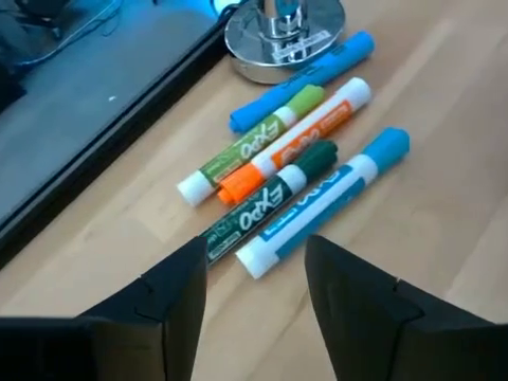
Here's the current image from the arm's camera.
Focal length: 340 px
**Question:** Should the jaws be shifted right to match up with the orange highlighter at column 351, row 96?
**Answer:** Yes.

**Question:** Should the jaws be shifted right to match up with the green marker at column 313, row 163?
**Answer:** Yes.

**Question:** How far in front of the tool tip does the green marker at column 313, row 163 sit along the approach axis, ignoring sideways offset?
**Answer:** 10.3cm.

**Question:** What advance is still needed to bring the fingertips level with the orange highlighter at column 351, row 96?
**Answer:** 13.5cm.

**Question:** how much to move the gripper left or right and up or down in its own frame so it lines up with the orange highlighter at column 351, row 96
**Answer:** 7.1cm right / 3.9cm up.

